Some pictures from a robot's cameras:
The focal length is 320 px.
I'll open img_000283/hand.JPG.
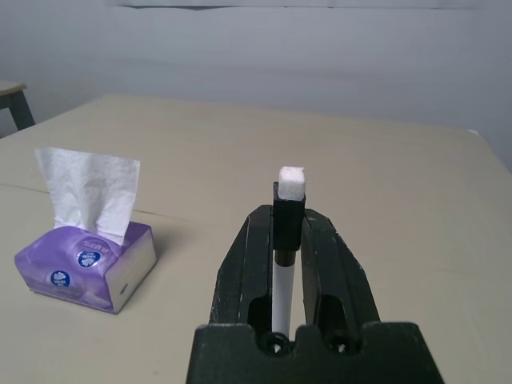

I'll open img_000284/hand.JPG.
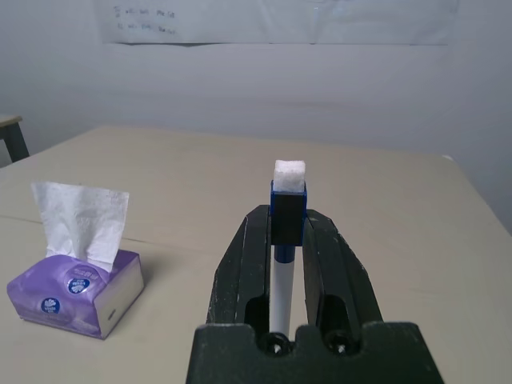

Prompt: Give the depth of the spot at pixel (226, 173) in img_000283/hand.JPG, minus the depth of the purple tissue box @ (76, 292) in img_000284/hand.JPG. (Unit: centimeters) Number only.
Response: 29.2

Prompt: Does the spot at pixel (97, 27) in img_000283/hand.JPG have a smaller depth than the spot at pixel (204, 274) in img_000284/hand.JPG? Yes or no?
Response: no

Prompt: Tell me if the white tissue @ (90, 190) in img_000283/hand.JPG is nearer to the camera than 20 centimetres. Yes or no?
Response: no

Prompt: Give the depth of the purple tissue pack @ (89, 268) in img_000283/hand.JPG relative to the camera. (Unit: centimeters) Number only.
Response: 34.0

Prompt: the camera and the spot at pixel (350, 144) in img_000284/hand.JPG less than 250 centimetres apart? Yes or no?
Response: yes

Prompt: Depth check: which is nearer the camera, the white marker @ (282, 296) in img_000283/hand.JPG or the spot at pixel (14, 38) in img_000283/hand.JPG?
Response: white marker @ (282, 296) in img_000283/hand.JPG

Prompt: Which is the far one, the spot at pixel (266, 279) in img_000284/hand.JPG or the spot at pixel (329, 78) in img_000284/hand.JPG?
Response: spot at pixel (329, 78) in img_000284/hand.JPG

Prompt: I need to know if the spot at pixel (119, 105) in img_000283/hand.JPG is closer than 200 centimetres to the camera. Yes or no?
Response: yes

